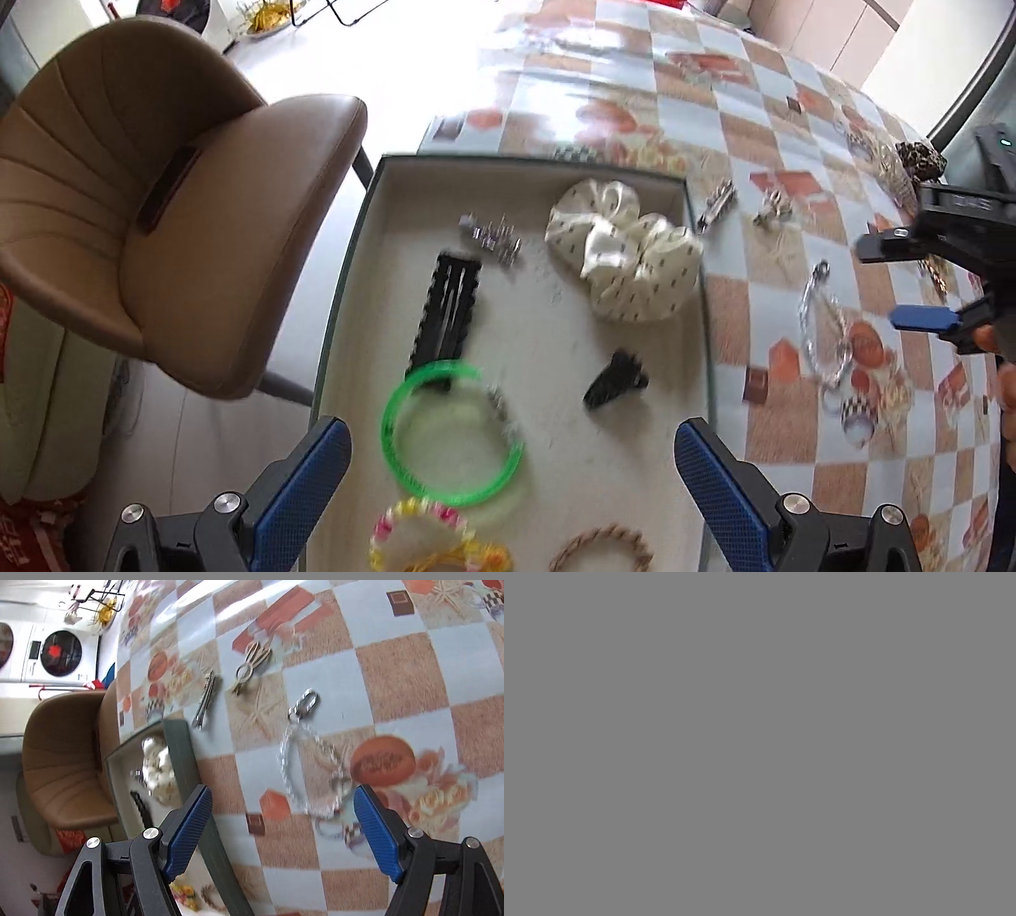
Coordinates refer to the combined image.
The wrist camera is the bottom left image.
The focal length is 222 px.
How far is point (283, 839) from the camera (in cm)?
19.8
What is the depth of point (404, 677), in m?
0.15
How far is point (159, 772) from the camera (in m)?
0.21
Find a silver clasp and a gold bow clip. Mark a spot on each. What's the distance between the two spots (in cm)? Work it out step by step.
Silver clasp: at (304, 702), depth ≈ 18.5 cm
Gold bow clip: at (252, 661), depth ≈ 20.5 cm
Difference across the image ≈ 6.4 cm
Depth difference = 20.5 − 18.5 = 2.0 cm
Straight-line distance = √(difference across the image² + depth difference²) = √(6.4² + 2.0²) = 6.7 cm
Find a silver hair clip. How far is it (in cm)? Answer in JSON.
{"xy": [204, 700], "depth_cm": 22.3}
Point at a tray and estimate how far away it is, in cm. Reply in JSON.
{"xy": [183, 757], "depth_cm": 22.5}
